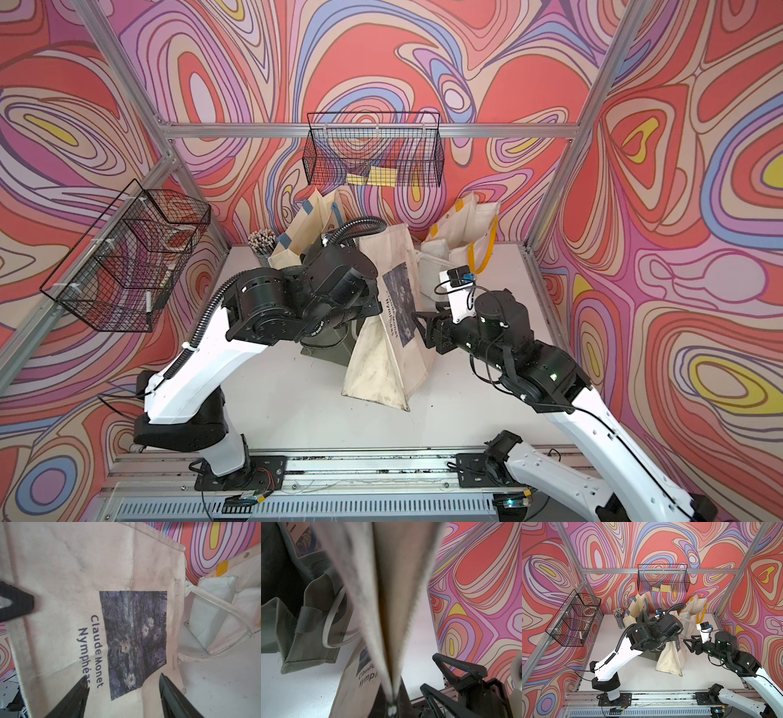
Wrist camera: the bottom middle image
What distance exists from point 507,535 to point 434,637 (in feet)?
1.814

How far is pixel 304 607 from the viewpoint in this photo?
0.549 ft

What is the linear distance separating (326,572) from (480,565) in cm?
70.8

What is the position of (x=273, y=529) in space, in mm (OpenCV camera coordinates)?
(-214, -154, 195)

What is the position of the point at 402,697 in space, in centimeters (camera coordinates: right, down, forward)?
(0.7, 4.5, 6.9)

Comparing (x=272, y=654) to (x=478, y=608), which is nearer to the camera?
(x=272, y=654)

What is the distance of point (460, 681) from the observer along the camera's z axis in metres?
0.203

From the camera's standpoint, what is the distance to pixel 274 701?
0.326 meters

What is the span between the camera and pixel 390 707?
6.9 centimetres

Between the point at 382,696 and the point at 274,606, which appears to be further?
the point at 274,606

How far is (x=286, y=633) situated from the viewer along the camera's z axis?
6.50 inches

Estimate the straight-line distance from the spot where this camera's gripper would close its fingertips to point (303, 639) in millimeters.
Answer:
161

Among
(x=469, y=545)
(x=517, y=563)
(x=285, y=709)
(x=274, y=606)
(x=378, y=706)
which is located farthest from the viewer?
(x=469, y=545)

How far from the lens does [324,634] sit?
0.216 meters

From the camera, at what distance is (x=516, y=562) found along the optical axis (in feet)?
1.465

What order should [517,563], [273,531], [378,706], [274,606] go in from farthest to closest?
[517,563]
[273,531]
[274,606]
[378,706]

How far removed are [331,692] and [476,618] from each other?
718mm

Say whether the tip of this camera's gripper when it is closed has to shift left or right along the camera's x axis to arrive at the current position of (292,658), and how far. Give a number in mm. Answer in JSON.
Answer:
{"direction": "left", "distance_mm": 141}

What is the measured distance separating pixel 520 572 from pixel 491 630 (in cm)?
23.9

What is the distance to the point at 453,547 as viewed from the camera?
2.196 ft

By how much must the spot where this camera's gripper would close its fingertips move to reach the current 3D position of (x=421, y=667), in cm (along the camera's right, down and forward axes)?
(16.1, 18.8, 49.7)

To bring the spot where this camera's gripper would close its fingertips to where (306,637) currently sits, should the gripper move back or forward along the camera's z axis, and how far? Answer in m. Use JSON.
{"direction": "forward", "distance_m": 0.085}

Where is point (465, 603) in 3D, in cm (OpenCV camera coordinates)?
(41.6, -8.6, 61.8)

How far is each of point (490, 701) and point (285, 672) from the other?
0.927 ft

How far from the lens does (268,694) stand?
0.324 metres

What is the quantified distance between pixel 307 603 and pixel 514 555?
0.742m

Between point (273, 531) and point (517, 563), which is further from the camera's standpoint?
point (517, 563)
